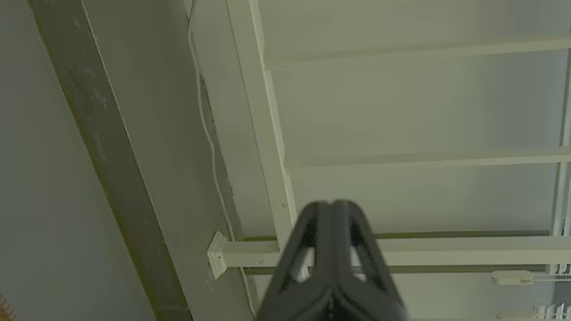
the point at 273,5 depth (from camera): 0.95 meters
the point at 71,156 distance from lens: 0.71 meters
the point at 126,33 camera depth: 0.74 meters
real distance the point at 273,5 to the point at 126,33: 0.31 meters
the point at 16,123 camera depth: 0.62 meters
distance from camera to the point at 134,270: 0.85 meters
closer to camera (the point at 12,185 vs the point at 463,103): the point at 12,185
